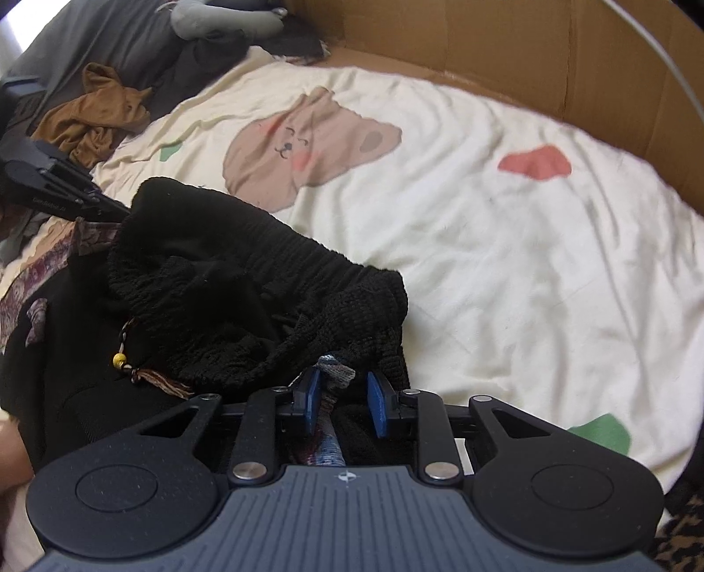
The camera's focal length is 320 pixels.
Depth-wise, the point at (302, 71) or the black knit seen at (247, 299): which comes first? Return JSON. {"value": "black knit seen at (247, 299)"}
